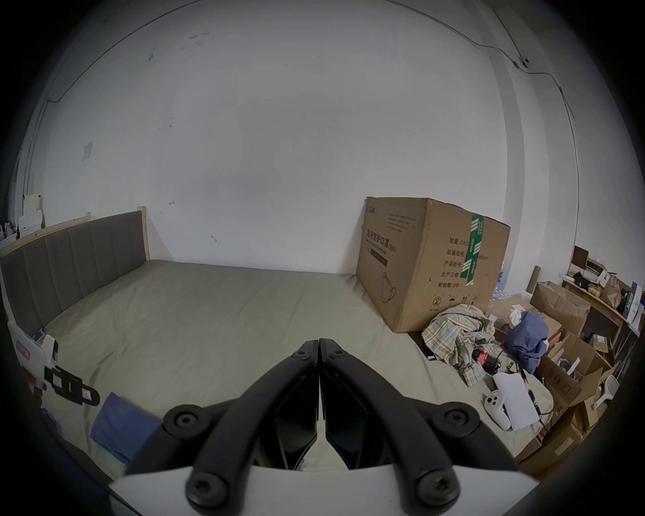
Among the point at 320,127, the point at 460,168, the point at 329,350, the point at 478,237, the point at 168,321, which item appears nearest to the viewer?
the point at 329,350

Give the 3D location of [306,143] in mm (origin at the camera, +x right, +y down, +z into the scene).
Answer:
(-89, -635, 938)

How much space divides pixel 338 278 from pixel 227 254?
0.69m

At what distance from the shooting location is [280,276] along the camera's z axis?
1049 millimetres

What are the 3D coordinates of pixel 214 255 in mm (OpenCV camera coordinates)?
(-679, -17, 1077)

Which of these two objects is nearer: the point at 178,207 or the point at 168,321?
the point at 168,321

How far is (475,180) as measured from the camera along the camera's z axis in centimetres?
103.8

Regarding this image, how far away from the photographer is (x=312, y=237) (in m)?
1.11

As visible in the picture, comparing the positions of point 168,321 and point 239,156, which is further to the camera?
point 239,156

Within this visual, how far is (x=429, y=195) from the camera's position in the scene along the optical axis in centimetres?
106.4

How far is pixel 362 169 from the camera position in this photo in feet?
3.31

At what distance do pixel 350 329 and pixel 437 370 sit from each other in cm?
33.4

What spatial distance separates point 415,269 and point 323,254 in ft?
2.11

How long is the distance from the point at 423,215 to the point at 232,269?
1013 mm

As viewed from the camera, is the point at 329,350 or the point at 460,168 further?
the point at 460,168

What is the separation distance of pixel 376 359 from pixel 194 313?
65.4 cm

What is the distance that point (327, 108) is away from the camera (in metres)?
0.88

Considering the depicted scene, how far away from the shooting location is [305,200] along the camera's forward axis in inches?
40.87

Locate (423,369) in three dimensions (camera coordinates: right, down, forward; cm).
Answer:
(30.6, 33.7, 46.4)

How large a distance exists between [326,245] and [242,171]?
653 mm

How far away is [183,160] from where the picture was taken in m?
0.88

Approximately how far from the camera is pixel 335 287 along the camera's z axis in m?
0.99

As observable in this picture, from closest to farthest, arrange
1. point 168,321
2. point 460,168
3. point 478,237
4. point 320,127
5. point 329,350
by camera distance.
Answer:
point 329,350 → point 168,321 → point 478,237 → point 320,127 → point 460,168
